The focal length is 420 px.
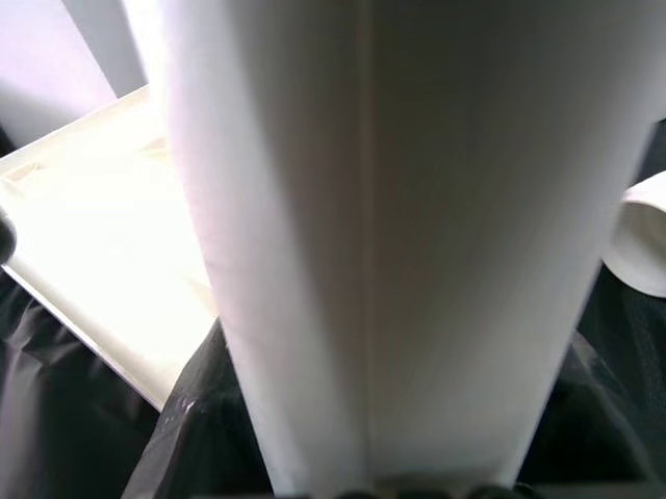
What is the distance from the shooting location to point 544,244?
49mm

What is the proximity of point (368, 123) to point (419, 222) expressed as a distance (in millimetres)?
12

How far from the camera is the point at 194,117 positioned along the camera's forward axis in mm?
46

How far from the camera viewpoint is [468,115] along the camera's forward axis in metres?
0.04

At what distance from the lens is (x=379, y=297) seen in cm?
4.9

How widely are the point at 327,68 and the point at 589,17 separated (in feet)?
0.08

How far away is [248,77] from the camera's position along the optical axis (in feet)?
0.13

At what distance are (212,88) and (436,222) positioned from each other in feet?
0.09

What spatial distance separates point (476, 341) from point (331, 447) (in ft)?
0.08

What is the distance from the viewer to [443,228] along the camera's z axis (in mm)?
45

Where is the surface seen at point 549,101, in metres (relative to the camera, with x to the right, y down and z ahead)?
(0.021, -0.014, 0.041)

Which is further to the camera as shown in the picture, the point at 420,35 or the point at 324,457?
the point at 324,457

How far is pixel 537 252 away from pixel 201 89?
0.04 meters

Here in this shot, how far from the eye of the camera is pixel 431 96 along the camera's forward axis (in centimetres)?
4.0

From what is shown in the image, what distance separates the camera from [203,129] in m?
0.05

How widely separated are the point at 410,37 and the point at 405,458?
0.05 metres

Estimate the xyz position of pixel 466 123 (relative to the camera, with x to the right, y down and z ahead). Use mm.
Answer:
(13, -12, 41)

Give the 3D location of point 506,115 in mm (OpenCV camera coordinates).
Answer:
(17, -12, 41)

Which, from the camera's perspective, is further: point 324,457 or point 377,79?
point 324,457

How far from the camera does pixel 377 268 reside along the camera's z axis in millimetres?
48
